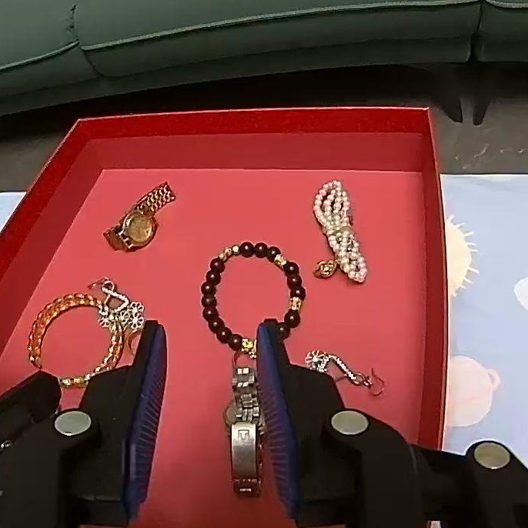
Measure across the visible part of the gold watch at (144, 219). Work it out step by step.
Physical size ≈ 5.5 cm
Opposite edges: (115, 249), (173, 192)
Size in the image = √((173 − 115)² + (249 − 192)²) = 81 px
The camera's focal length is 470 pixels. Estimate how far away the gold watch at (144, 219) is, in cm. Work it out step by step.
Distance = focal length × physical size / size in the image = 470 × 5.5 / 81 = 31.9 cm
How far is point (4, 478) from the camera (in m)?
0.063
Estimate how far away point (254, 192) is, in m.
0.304
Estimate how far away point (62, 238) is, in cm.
31.7
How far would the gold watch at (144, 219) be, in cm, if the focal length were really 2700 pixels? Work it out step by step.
Distance = focal length × physical size / size in the image = 2700 × 5.5 / 81 = 183.3 cm
